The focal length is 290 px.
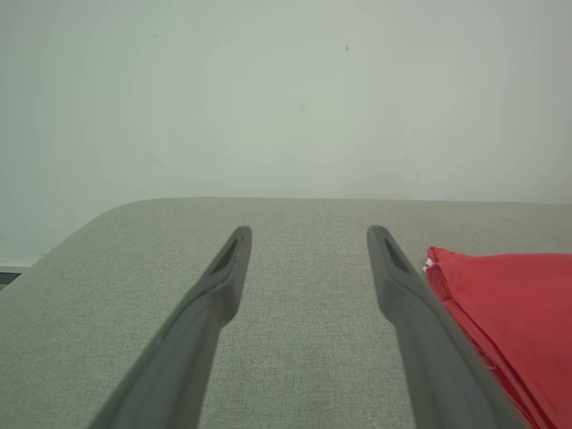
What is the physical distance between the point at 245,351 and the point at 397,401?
11.9 centimetres

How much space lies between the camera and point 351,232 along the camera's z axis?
375 mm

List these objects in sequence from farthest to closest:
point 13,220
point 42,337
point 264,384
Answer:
point 13,220, point 42,337, point 264,384

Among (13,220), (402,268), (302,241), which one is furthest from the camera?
(13,220)

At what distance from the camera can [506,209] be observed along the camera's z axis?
45.0 centimetres

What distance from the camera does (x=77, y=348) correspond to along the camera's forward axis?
23.9 cm

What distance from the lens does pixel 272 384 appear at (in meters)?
0.203

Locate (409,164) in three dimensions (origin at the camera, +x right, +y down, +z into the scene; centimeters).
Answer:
(28.4, -11.4, 64.4)

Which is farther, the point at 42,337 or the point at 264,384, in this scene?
the point at 42,337

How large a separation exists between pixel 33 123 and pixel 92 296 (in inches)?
23.01

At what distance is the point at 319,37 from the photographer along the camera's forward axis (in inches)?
21.96

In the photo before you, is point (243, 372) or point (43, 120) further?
point (43, 120)

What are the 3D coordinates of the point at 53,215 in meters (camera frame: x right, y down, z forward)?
(-0.583, 0.004, 0.748)

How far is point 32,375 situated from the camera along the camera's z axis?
0.718 ft

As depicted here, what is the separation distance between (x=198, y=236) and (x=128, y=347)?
0.171 meters

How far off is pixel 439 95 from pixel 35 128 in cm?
87.9

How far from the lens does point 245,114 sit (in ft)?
2.041

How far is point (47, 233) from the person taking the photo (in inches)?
30.37

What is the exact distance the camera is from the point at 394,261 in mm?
87

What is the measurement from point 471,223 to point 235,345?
367mm

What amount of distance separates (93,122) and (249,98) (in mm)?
345

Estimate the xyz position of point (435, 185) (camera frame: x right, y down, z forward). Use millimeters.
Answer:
(355, -70, 658)

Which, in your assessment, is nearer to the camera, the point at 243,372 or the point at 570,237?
the point at 243,372
